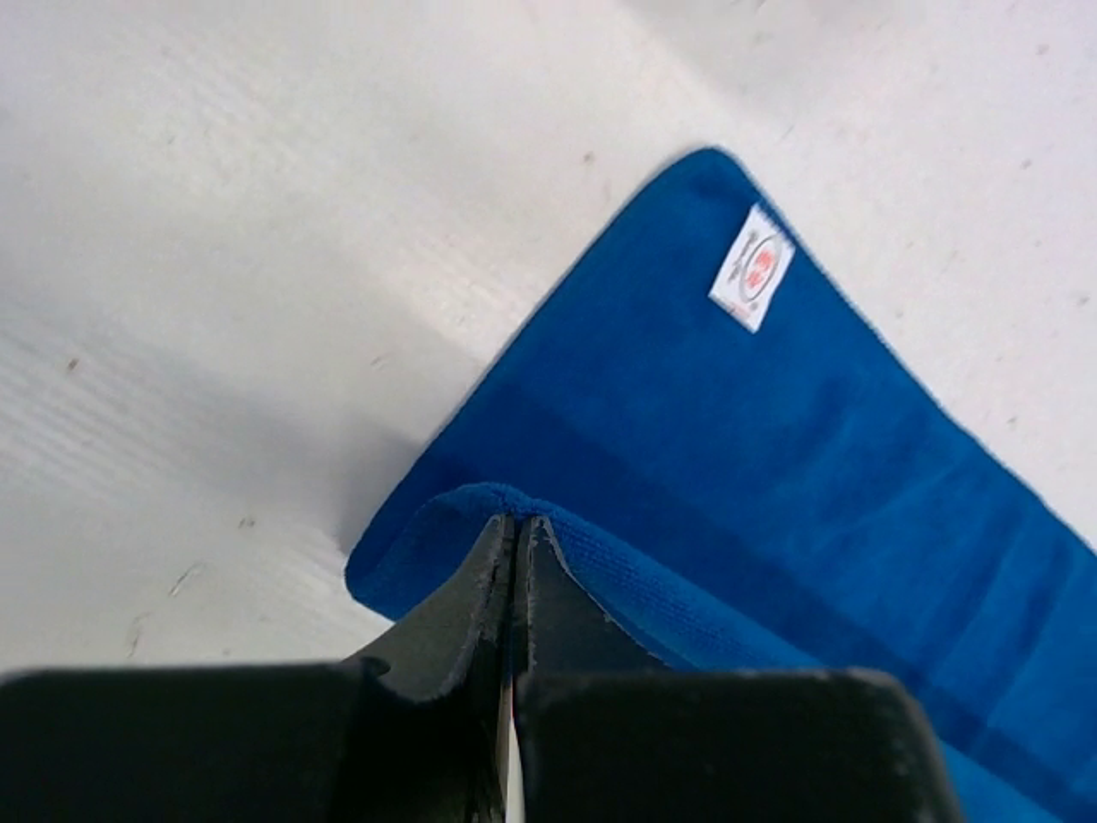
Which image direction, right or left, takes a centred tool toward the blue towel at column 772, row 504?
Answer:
right
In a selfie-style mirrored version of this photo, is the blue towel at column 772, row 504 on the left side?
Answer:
yes
